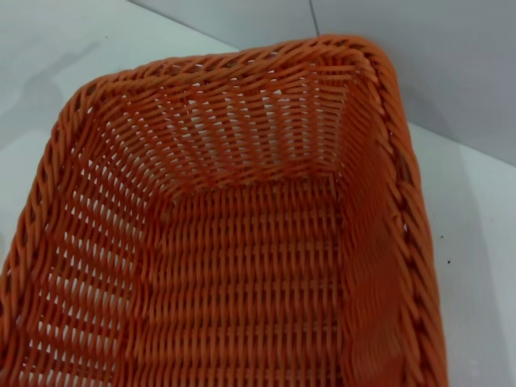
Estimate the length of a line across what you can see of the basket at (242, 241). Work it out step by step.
Actual span ≈ 20.7 cm
Opposite edges: (22, 210), (425, 210)
Span in pixels = 425 − 22 = 403 px
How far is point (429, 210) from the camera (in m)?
0.295
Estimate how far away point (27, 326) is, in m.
0.242
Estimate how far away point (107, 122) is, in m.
0.309
